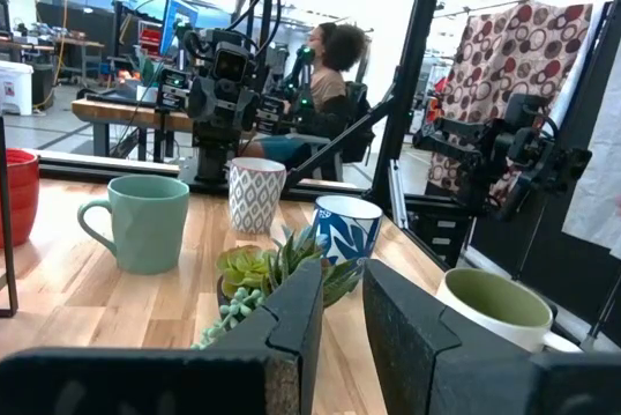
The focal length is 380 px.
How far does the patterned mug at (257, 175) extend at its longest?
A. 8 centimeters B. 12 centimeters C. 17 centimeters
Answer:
B.
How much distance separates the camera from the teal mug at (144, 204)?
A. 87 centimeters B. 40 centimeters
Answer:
B.
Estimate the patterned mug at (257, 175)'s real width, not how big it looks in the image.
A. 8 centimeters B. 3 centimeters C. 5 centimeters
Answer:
A.
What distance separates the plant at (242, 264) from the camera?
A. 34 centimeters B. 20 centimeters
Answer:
A.
